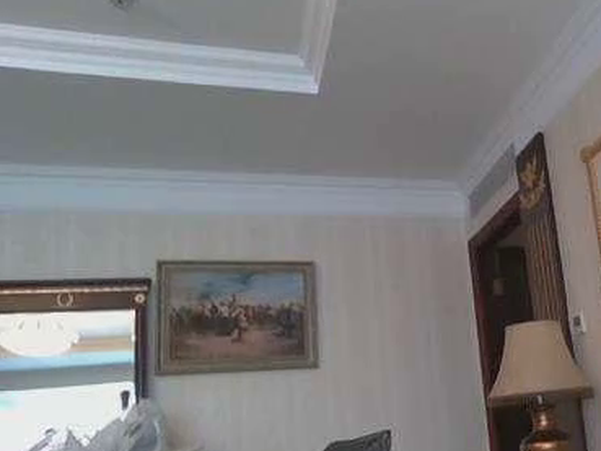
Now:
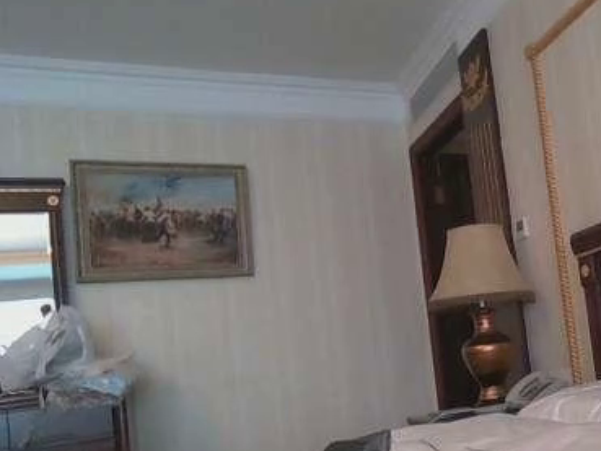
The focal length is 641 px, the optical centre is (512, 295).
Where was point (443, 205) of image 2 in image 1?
[502, 297]
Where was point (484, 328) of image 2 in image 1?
[542, 425]
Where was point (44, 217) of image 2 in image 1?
[131, 313]
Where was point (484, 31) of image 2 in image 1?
[540, 135]
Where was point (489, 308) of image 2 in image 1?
[547, 405]
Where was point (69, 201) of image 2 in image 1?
[154, 298]
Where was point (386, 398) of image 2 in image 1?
out of view
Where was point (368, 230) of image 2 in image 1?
[428, 322]
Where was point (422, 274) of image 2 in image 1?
[481, 368]
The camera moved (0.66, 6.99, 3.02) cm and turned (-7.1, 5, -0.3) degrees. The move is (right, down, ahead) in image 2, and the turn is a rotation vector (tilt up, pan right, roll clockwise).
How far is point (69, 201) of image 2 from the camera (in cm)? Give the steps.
Same point in image 1: (154, 298)
Lens distortion: too large to triangulate
Depth ≈ 309.4 cm
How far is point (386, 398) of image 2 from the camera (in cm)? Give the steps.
Same point in image 1: out of view, so can't triangulate
Depth ≈ 367.2 cm
